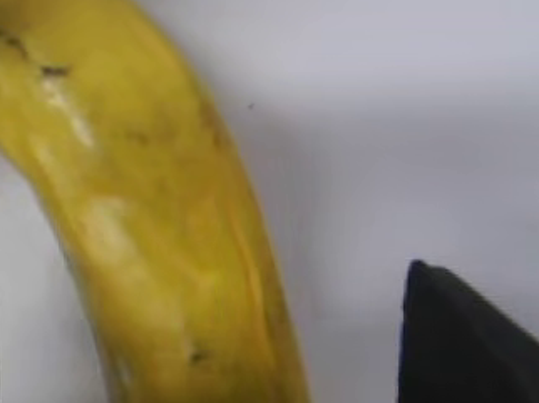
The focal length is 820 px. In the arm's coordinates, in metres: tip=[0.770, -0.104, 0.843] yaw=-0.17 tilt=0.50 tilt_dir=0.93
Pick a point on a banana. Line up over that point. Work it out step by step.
Banana: at (173, 288)
Where the gripper would land: (190, 320)
Gap right in the image ≈ -0.003 m
Gap up in the image ≈ 0.005 m
Image right, in the arm's axes = (cos(yaw), sin(yaw)) = (cos(-0.17), sin(-0.17)) = (0.986, -0.169)
Image up, in the arm's axes = (-sin(yaw), cos(yaw)) = (0.169, 0.986)
Move = gap right × image right + gap up × image up = -0.003 × (0.986, -0.169) + 0.005 × (0.169, 0.986) = (-0.002, 0.005) m
Goal = tip + move = (0.770, -0.104) + (-0.002, 0.005) = (0.768, -0.099) m
Distance to move = √((-0.002)² + 0.005²) = 0.005 m
Lined up before moving (within 0.02 m)? 0.005 < 0.02, so yes
